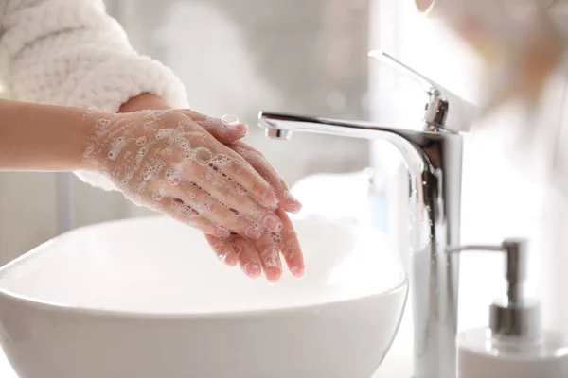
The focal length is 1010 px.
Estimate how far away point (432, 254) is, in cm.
88.9
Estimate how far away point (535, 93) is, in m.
0.879
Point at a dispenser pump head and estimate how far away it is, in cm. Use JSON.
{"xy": [514, 300], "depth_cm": 78.8}
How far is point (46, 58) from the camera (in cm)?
117.3
